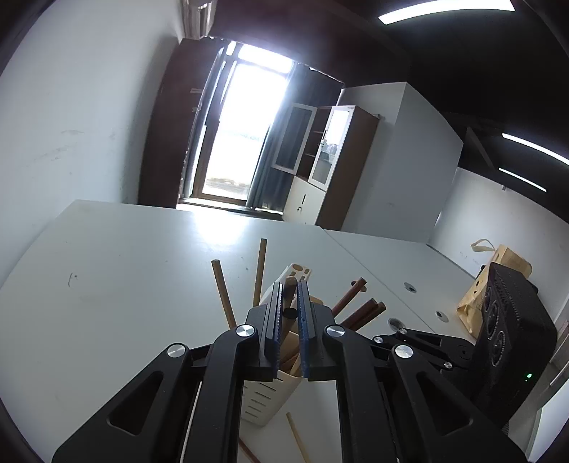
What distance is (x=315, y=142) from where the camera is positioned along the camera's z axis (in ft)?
9.170

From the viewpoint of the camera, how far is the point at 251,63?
256.1 centimetres

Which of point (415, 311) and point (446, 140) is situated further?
point (446, 140)

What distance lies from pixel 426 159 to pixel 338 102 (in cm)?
162.8

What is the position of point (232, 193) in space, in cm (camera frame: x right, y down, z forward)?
(-82.3, -59.7, 337.9)

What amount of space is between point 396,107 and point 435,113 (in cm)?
73.0

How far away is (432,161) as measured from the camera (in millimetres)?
2384

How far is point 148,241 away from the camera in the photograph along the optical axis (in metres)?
0.543

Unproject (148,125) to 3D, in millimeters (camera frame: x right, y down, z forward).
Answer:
(-1290, -1005, 1627)

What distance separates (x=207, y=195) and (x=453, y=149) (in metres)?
3.850

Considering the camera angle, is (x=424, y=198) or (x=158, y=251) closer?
(x=158, y=251)

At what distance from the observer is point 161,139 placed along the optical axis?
1.757 metres

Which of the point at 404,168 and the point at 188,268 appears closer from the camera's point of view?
the point at 188,268

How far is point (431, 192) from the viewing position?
2.614 m

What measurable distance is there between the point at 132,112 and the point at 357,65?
293.8cm

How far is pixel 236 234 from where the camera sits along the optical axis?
0.761 meters

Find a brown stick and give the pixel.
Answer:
(287, 307)

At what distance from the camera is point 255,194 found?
3.306 metres
